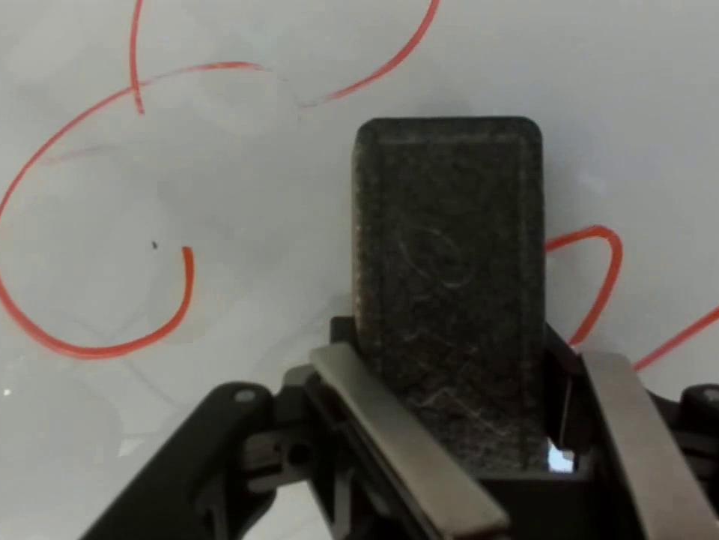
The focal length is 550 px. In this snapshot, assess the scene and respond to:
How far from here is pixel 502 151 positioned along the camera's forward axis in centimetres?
14.2

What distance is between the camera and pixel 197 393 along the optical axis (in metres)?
0.19

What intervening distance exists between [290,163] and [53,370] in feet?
0.37

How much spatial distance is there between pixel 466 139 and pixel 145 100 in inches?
4.87

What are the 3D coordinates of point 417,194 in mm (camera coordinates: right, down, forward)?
(15, -19, 141)

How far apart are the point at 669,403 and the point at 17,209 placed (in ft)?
0.71

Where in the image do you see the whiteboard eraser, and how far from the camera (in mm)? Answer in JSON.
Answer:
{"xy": [450, 217], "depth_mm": 141}

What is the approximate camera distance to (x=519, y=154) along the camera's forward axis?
142mm

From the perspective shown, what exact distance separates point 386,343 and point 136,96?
0.443ft

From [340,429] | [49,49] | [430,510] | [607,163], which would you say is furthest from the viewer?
[49,49]

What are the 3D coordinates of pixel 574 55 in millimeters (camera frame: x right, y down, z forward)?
(70, -70, 182)

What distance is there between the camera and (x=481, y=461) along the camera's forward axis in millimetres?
141

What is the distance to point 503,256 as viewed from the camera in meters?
0.14

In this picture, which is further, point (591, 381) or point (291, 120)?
point (291, 120)

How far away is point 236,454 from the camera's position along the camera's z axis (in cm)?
9.9

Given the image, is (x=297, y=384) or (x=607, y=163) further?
(x=607, y=163)

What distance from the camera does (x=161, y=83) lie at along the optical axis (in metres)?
0.20

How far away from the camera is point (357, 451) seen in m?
0.10
